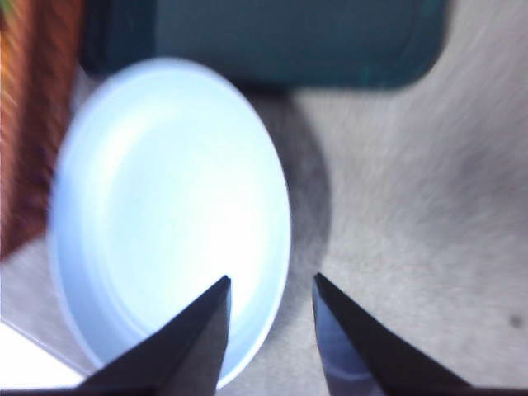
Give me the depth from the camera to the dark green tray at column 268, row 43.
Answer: That's 21.0 cm.
